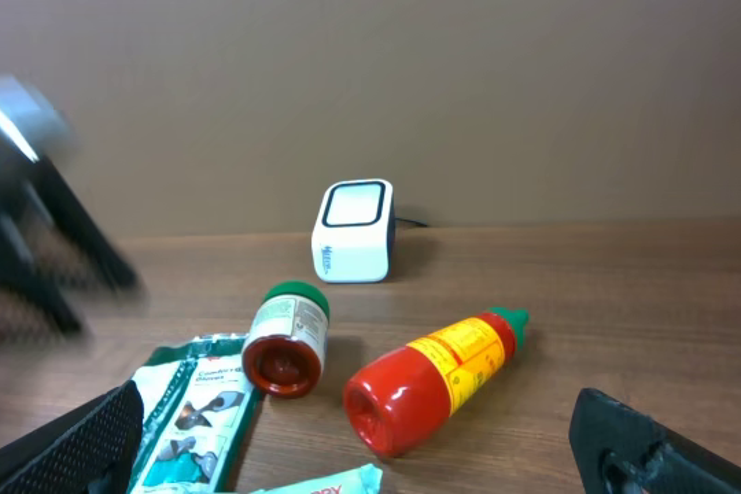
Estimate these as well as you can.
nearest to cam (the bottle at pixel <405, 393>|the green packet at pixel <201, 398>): bottle
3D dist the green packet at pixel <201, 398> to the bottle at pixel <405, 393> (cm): 17.8
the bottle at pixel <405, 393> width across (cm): 5.0
